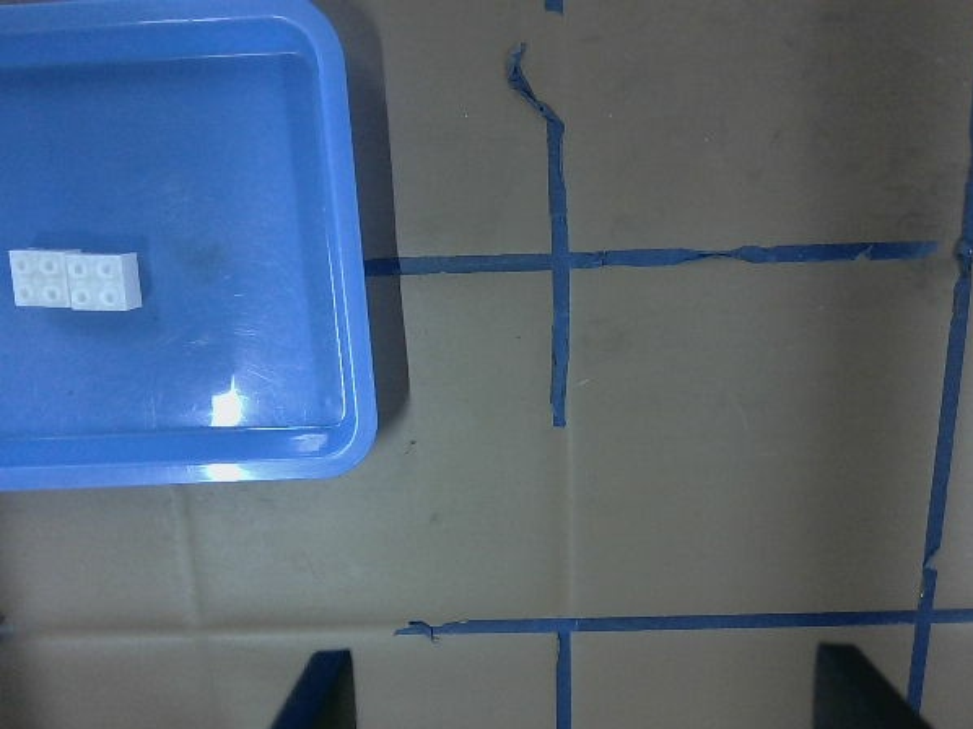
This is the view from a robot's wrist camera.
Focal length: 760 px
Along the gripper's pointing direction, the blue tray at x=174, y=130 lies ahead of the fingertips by 29 centimetres.
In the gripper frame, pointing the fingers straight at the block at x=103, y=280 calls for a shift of 25 centimetres to the left and 9 centimetres up.
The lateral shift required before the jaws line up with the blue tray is 21 centimetres to the left.
